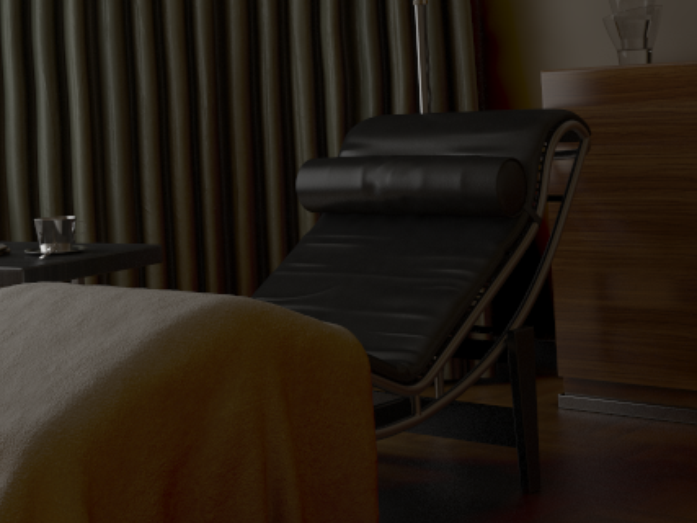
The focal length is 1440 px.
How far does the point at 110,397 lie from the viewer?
2231mm

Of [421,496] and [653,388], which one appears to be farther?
[653,388]

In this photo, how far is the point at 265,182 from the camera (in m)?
4.35

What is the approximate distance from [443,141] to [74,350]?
131 centimetres

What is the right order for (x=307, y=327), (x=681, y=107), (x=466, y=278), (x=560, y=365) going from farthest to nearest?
(x=560, y=365) > (x=681, y=107) > (x=466, y=278) > (x=307, y=327)

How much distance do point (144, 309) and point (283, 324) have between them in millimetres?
247

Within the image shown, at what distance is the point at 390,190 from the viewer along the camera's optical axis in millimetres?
3300

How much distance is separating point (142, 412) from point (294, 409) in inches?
14.5

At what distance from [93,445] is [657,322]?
1980 mm

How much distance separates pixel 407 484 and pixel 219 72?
1.55 meters

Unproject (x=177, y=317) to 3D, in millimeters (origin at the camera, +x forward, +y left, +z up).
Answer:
(2390, 282, -92)

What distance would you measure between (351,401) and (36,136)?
190cm

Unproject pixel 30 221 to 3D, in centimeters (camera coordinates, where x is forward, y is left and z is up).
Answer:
(419, 93, 11)

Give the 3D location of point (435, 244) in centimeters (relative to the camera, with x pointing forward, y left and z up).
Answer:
(325, -19, 4)

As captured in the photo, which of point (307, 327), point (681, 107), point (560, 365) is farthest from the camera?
point (560, 365)

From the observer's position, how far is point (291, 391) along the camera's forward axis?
101 inches

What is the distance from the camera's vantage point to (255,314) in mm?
2491

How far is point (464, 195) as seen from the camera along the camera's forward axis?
319cm

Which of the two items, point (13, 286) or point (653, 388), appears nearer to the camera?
point (13, 286)

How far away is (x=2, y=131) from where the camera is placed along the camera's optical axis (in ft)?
13.8

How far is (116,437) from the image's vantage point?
7.31 ft

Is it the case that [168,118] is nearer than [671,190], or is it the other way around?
[671,190]

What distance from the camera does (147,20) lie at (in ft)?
13.6
